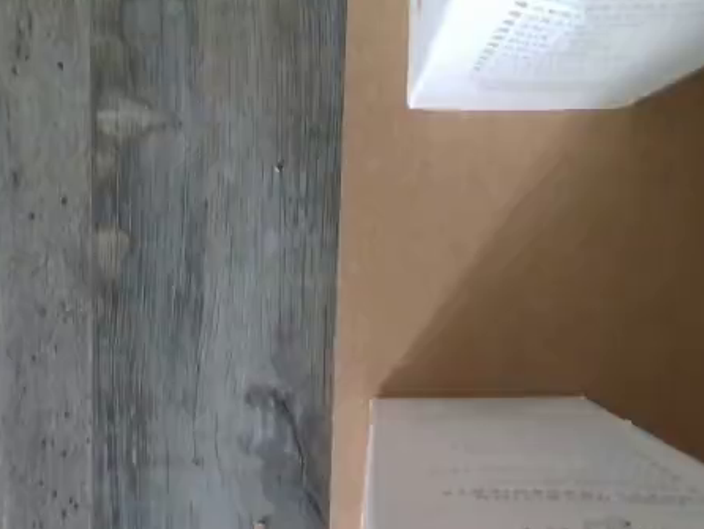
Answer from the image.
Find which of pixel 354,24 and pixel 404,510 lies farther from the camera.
pixel 354,24
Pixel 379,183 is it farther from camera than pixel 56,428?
no
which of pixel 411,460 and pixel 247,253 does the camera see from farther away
pixel 247,253
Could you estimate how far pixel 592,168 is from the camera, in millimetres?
roughly 286 millimeters
